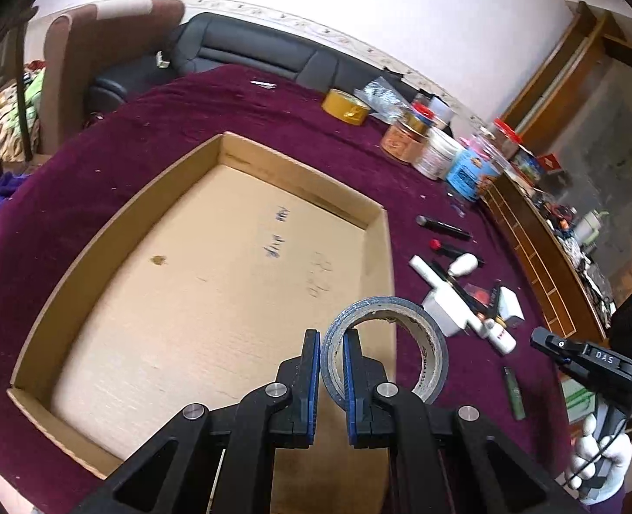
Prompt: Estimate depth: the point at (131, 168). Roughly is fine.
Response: Around 22 cm

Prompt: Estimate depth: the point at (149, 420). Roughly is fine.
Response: Around 11 cm

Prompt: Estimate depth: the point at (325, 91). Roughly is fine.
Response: Around 126 cm

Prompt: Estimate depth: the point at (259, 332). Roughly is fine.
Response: Around 18 cm

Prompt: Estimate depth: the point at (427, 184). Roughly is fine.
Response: Around 53 cm

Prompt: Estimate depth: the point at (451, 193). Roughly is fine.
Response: Around 55 cm

